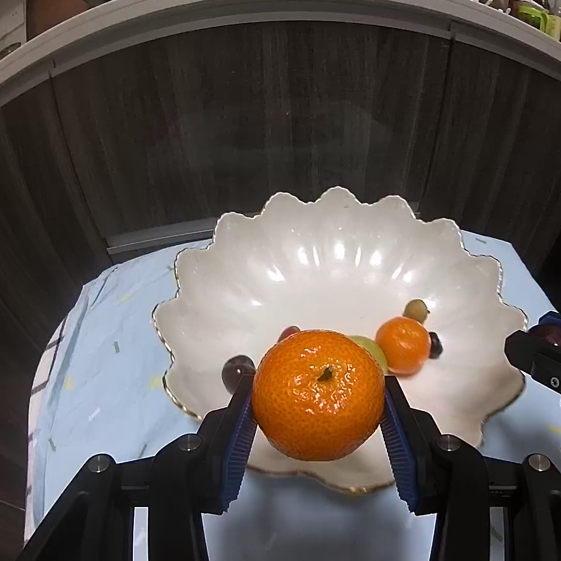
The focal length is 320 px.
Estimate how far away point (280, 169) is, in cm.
45.8
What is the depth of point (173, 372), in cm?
18.5
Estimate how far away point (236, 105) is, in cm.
36.7
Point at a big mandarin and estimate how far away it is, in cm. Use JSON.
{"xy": [317, 386], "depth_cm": 9.4}
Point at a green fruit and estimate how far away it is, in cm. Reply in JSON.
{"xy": [417, 309], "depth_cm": 27.6}
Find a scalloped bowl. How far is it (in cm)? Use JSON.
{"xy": [340, 263], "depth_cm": 32.9}
